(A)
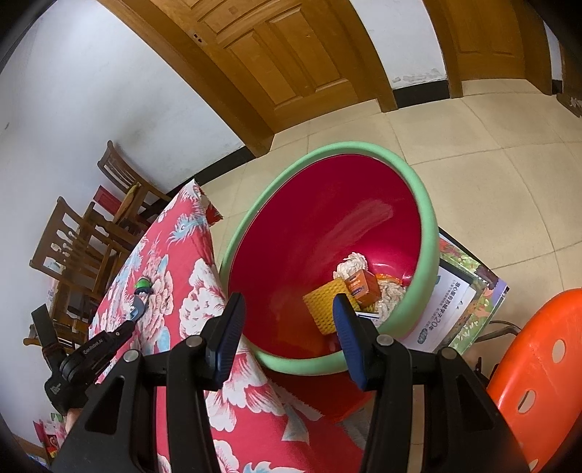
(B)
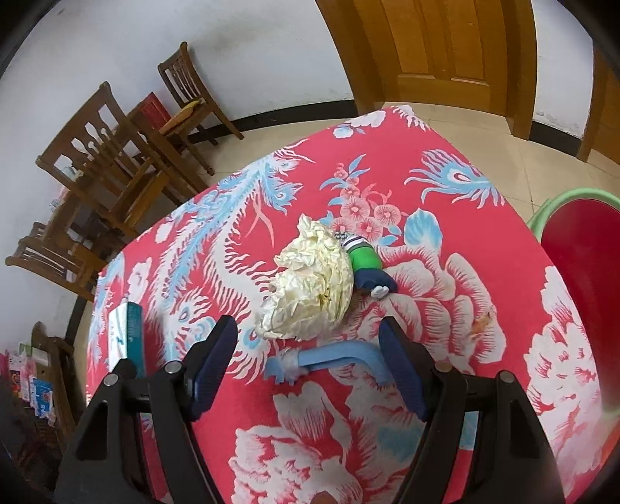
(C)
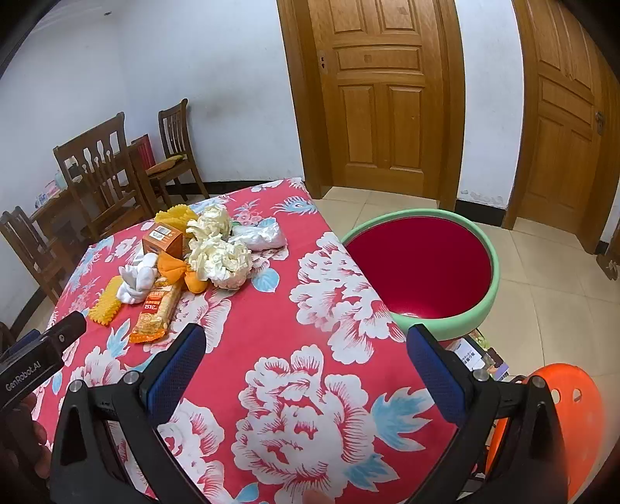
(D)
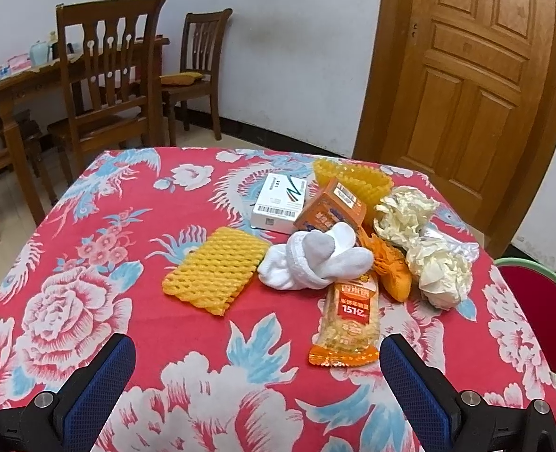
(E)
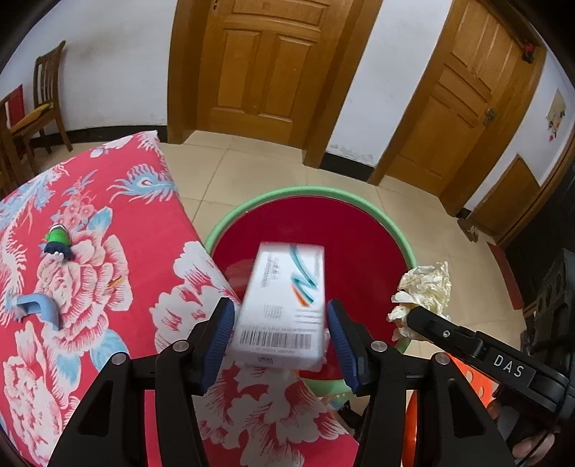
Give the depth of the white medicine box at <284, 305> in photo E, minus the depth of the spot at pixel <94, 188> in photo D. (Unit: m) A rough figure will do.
-0.21 meters

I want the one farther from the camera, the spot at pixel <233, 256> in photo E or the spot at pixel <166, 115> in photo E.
the spot at pixel <166, 115> in photo E

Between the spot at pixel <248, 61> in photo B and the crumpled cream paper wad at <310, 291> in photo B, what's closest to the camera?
the crumpled cream paper wad at <310, 291> in photo B

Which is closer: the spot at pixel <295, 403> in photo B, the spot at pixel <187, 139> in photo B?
the spot at pixel <295, 403> in photo B

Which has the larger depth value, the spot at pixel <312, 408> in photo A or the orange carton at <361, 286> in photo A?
the orange carton at <361, 286> in photo A

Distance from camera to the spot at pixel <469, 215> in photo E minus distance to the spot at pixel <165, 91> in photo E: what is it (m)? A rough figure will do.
0.55 meters

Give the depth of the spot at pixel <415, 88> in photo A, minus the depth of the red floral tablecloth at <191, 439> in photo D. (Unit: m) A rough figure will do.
0.71 meters

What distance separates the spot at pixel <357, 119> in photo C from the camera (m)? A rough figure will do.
1.33 meters

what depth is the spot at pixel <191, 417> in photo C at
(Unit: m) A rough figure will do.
0.15 meters

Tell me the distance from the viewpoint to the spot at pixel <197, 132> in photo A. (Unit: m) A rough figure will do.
1.32 meters

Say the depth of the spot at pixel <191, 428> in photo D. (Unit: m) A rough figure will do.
0.14 meters

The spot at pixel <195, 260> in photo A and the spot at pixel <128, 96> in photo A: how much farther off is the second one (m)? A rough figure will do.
0.73 meters

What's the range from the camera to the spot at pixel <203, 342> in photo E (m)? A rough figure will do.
0.08 meters

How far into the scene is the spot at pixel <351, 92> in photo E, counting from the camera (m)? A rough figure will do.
0.92 meters

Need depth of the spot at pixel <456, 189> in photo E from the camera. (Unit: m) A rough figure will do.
1.40 meters

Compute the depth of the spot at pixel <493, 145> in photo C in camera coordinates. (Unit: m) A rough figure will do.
0.87 meters

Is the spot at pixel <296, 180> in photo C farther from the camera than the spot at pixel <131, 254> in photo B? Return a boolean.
true

